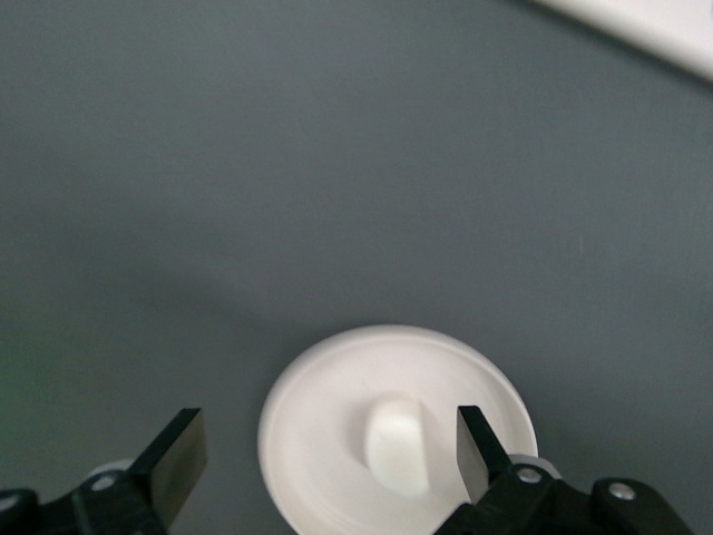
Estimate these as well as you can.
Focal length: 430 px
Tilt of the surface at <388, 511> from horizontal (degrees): 3
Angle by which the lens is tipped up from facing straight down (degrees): 12
